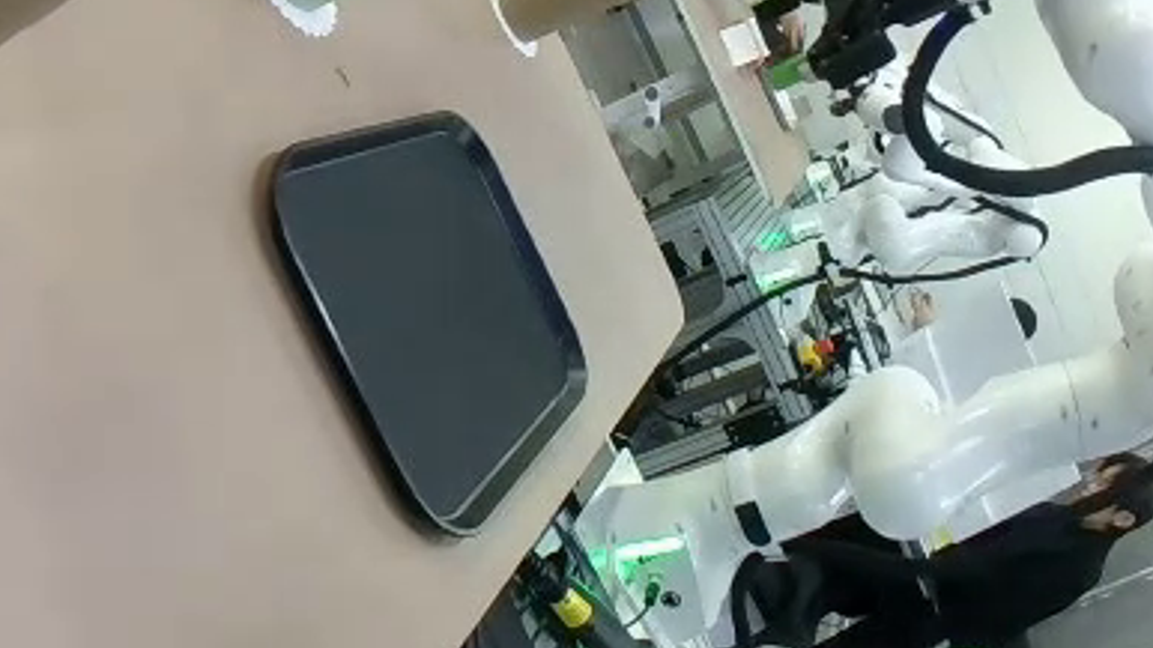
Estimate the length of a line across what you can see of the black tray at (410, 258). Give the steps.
True size ≈ 26.1 cm
Edges: (349, 135), (519, 474)
Apparent size = √((519 - 349)² + (474 - 135)²) = 379 px
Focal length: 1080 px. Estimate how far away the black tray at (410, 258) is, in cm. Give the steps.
Distance = focal length × true size / apparent size = 1080 × 26.1 / 379 = 74.4 cm
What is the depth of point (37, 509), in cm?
37.9
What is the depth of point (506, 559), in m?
0.694
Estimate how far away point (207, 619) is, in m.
0.440
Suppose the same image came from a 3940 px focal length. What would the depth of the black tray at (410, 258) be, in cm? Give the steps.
Distance = focal length × true size / apparent size = 3940 × 26.1 / 379 = 271.3 cm
